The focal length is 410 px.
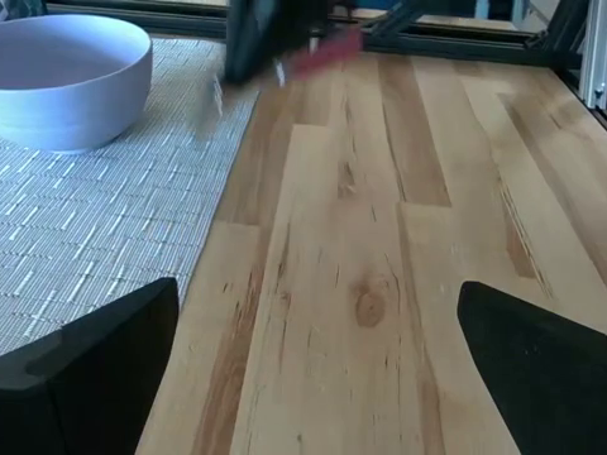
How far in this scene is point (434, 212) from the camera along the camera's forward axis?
311 millimetres

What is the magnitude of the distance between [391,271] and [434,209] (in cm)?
7.6

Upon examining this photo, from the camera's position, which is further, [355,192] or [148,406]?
[355,192]

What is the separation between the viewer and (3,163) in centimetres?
32.2

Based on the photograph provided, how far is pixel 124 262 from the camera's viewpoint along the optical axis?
25.7 cm

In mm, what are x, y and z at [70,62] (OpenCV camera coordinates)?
(-216, -153, 370)

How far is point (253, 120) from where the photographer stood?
1.296ft

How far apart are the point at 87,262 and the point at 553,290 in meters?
0.30

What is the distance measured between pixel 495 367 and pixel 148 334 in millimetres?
77

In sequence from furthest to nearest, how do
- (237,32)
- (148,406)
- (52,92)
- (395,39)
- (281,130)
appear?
(395,39) > (281,130) > (52,92) > (237,32) > (148,406)

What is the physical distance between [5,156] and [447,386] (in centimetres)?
37.0

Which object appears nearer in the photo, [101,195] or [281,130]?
[101,195]

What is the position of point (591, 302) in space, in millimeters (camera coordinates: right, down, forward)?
(179, 47, 258)

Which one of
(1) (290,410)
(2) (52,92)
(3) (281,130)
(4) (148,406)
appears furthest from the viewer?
(3) (281,130)

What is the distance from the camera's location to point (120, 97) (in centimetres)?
31.0

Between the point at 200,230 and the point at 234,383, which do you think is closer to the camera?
the point at 234,383

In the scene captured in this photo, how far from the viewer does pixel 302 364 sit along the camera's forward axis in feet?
0.71

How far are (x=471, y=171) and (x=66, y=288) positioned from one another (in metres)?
0.32

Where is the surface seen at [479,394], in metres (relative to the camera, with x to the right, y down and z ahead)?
(0.090, 0.086, 0.210)

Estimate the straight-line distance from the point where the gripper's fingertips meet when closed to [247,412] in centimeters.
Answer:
11.5

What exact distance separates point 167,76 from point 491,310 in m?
0.45

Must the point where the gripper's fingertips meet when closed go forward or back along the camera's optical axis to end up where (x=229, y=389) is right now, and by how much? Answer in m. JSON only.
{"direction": "forward", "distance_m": 0.093}

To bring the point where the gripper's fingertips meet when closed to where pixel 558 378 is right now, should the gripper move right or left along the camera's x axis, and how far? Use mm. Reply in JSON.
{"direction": "right", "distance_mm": 40}

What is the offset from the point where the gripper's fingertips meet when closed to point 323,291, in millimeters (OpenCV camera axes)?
(5, 19, 142)

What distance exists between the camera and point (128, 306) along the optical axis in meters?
0.09

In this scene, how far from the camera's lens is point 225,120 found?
39.2cm

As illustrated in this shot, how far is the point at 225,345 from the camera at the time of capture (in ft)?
0.72
